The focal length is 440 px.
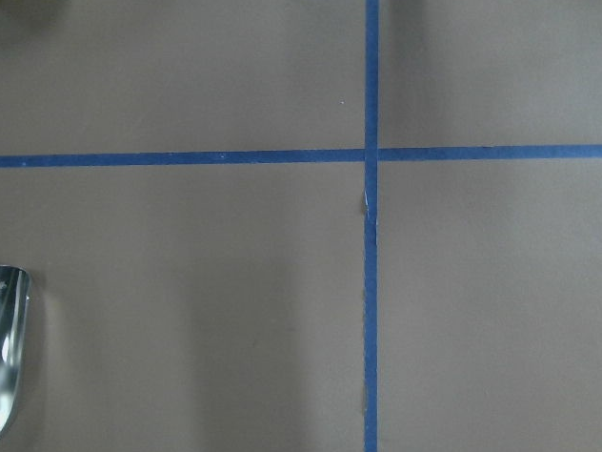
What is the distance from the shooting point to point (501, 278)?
0.339 metres

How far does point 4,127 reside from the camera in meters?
0.368

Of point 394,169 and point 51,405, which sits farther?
point 51,405

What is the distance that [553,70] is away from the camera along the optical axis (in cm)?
33.2

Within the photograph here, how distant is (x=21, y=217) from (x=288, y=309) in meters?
0.236

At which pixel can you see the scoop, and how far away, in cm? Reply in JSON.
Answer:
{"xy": [6, 349], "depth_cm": 35.4}

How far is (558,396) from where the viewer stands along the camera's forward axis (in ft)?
1.107

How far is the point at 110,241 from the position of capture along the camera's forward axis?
36.3 centimetres

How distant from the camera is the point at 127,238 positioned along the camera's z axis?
0.362m

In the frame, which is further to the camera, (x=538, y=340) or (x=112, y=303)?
(x=112, y=303)

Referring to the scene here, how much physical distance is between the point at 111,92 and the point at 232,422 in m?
0.287

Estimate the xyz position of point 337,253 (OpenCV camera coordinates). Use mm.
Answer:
(29, 21, 348)

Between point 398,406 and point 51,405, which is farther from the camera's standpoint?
point 51,405

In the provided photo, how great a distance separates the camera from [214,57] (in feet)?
1.156

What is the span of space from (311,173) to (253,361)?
0.520 feet

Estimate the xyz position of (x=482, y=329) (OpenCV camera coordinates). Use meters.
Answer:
(0.140, 0.080, 0.341)

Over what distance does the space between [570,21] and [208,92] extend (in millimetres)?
283

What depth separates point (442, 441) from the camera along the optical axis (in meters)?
0.345
